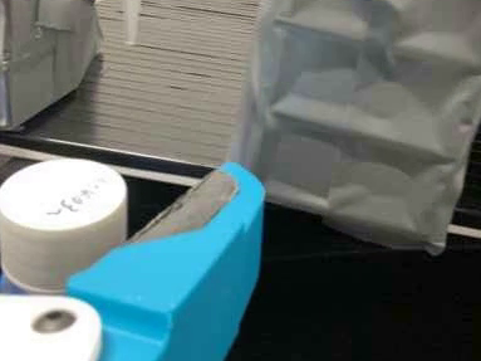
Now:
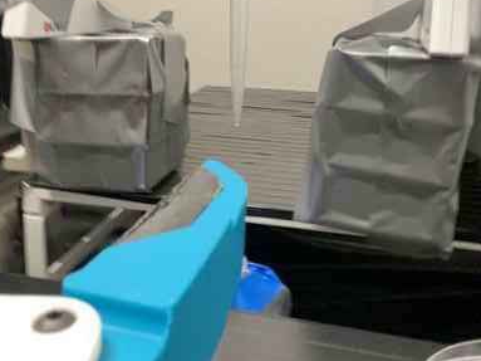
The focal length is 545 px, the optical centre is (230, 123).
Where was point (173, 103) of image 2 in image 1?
[62, 0]
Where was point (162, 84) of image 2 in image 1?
out of view
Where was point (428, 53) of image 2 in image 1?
out of view
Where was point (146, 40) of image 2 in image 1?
out of view
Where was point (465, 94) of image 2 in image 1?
out of view
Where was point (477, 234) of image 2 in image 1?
out of view
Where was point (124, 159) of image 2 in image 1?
out of view
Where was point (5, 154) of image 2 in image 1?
out of view
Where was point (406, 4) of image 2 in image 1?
out of view
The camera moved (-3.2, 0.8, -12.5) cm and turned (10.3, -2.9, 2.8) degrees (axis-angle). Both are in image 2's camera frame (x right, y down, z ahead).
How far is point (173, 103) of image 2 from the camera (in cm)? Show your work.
In image 1: (62, 0)
Lens distortion: small
Corrected for the turn = (62, 0) rotated by (-10.3, 2.9, -2.8) degrees = (92, 108)
Shift in x = 92 - 173 = -81 px
Pixels from centre = 92 - 230 = -138 px
Depth = (focal length * move right - pixels from centre * move ahead) / shift = (545 * (-3.2) - (-138) * (-12.5)) / (-81) = (-1744 - 1725) / (-81) = -3469 / (-81) = 42.8 cm
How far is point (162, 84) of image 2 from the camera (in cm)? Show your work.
In image 1: out of view, so can't triangulate
Depth by eye: about 40.1 cm
